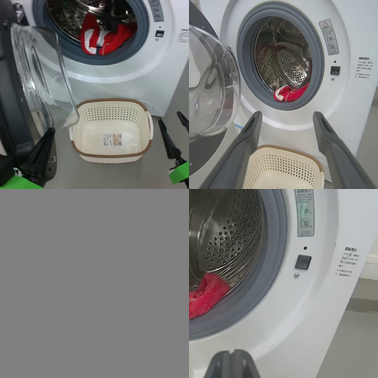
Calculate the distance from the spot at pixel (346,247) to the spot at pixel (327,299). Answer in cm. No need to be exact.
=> ~8cm
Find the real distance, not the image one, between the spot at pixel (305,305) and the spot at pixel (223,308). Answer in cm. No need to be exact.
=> ~13cm
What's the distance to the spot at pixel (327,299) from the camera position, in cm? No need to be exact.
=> ~51cm
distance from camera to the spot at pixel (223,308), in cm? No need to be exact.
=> ~52cm
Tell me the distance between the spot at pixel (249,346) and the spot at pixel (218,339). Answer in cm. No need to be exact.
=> ~5cm
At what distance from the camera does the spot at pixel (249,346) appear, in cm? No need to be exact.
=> ~52cm
